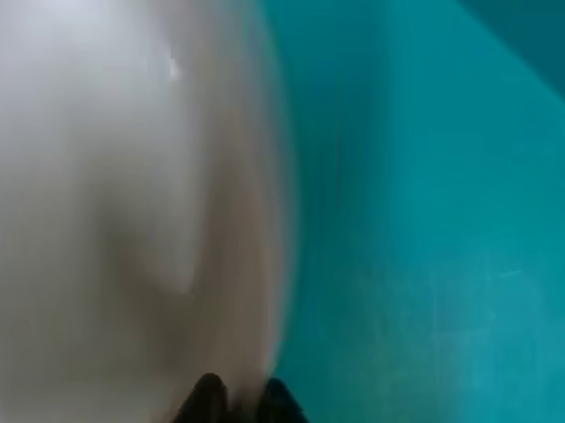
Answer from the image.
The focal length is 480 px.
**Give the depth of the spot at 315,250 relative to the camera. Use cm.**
That's 10.6 centimeters.

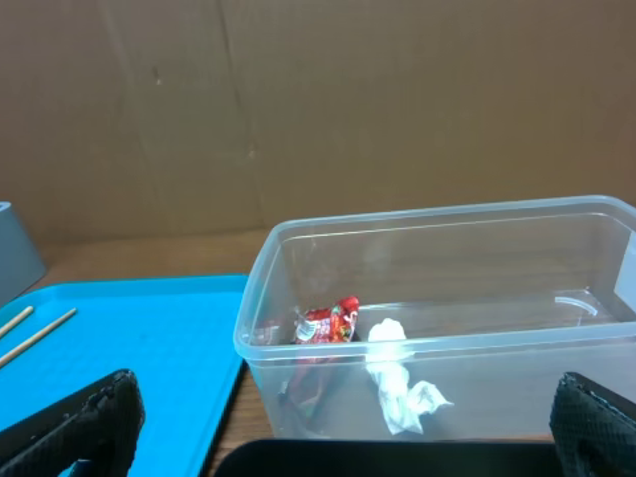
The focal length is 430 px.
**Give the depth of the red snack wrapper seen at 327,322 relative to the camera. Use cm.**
That's 39.3 centimeters.

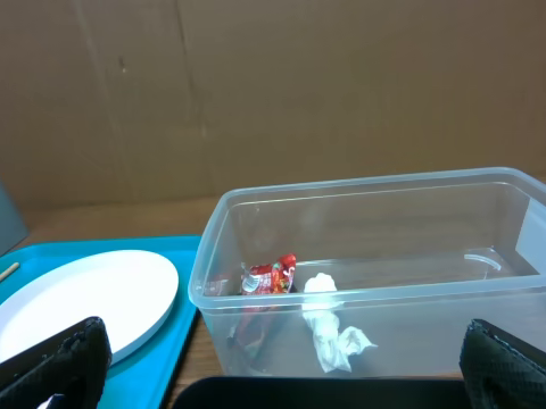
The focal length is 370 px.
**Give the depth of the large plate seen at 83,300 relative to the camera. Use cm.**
That's 41.4 centimeters.

